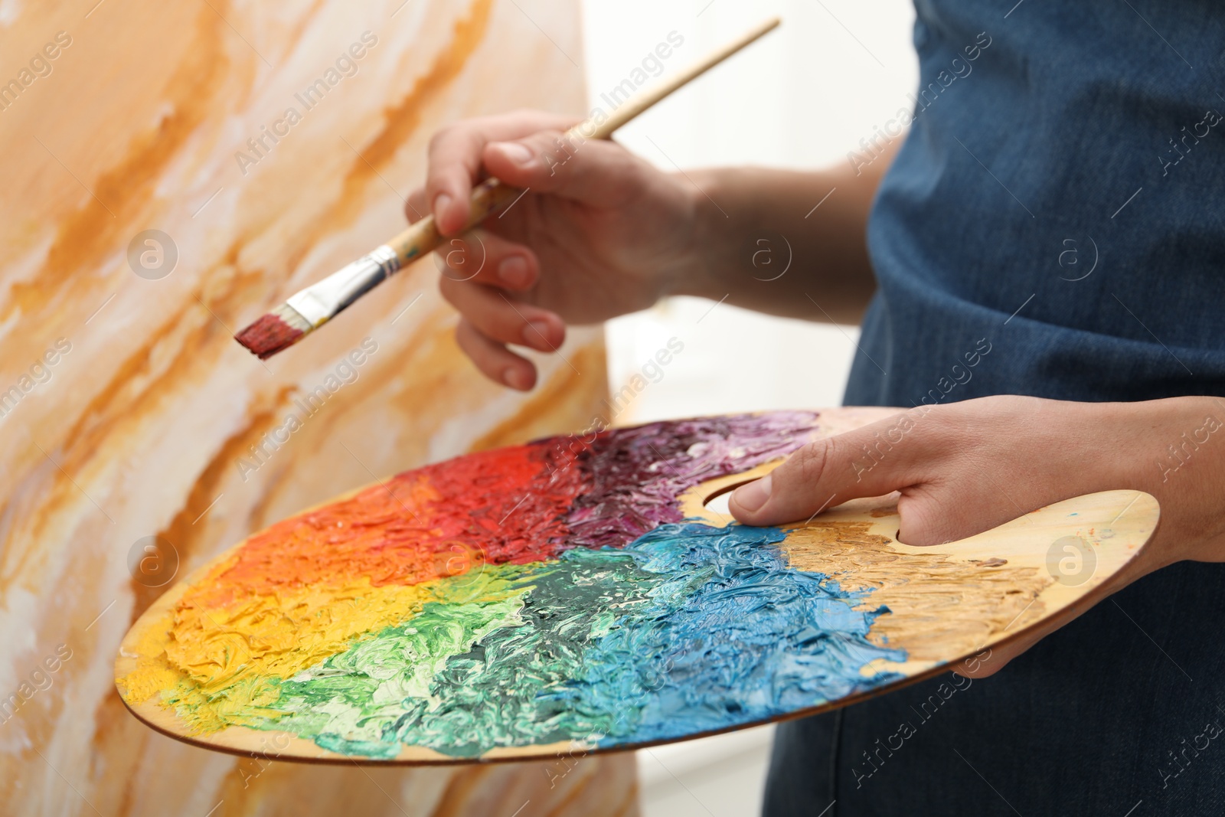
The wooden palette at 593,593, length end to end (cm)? 32 cm.
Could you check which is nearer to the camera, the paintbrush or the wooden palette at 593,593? The wooden palette.
